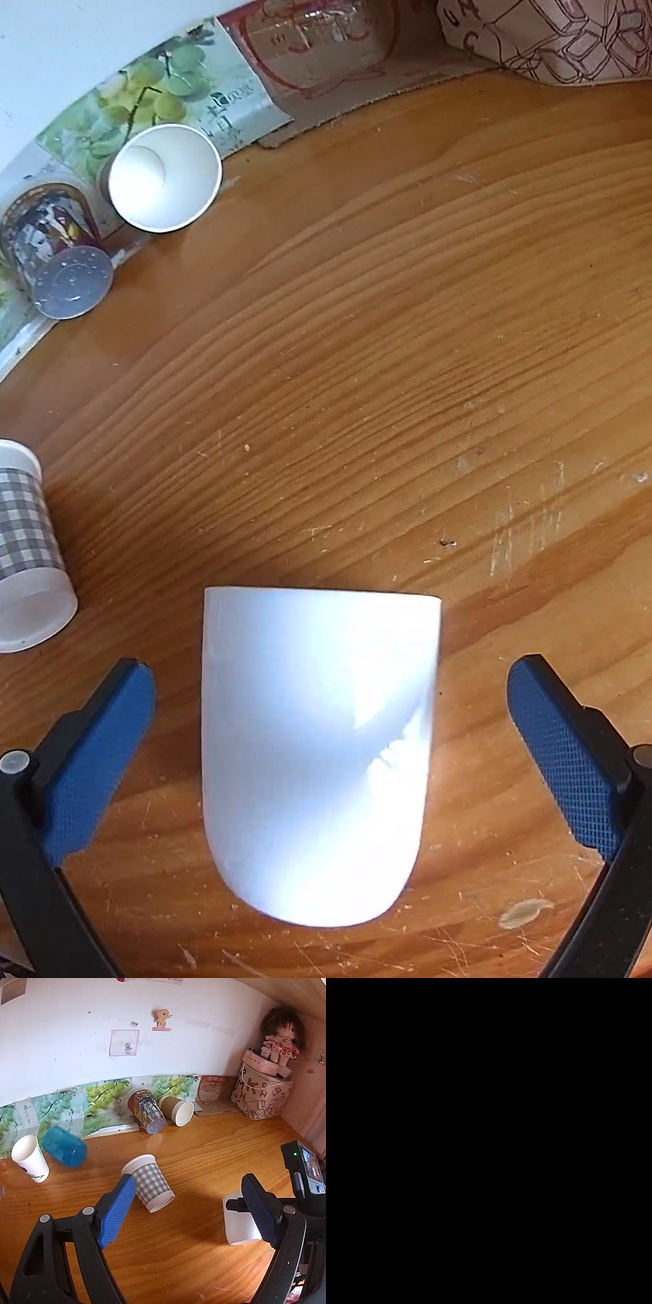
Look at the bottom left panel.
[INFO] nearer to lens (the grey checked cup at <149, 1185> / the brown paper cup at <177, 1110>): The grey checked cup
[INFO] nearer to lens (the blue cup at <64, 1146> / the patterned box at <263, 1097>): The blue cup
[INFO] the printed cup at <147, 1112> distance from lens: 40 cm
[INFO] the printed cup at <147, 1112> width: 7 cm
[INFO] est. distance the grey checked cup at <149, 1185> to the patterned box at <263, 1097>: 45 cm
